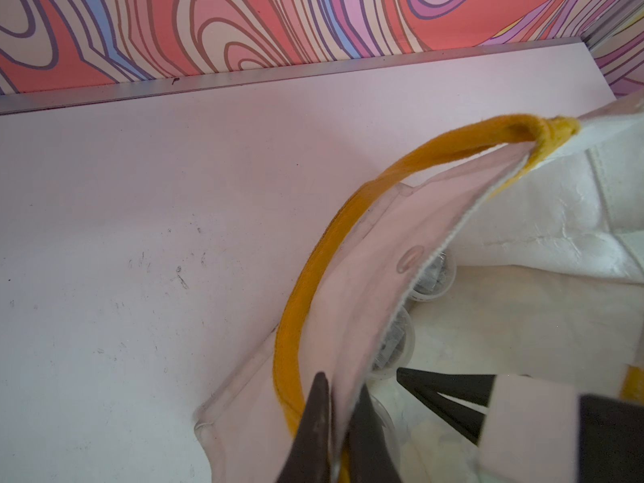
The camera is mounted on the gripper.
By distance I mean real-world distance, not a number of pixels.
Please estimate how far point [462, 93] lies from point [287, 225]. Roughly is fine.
357 mm
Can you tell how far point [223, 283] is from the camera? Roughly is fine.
292 mm
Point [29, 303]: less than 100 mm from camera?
no
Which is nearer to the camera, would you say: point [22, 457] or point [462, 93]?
point [22, 457]
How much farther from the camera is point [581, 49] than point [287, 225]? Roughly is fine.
203 mm
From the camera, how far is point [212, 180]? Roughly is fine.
319 mm
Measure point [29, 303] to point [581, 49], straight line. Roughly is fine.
939 mm
